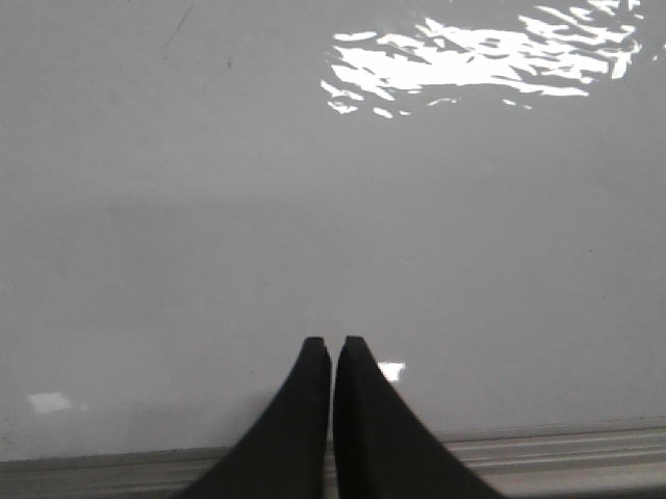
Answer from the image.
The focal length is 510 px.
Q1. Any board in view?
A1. Yes.

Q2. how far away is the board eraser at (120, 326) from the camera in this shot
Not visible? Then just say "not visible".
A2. not visible

